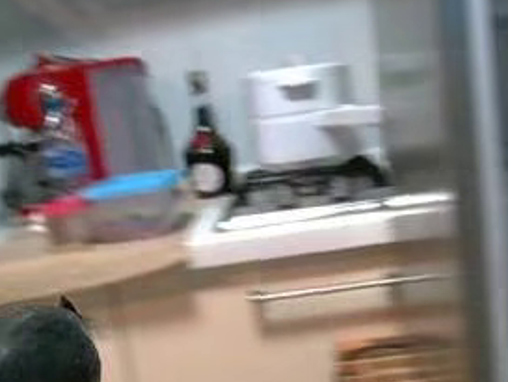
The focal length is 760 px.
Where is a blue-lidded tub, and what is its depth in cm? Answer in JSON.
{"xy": [138, 204], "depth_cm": 102.6}
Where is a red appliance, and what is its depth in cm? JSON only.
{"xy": [125, 136], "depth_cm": 126.7}
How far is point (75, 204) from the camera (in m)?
1.019
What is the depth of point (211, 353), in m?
1.008
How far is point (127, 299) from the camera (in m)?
0.990
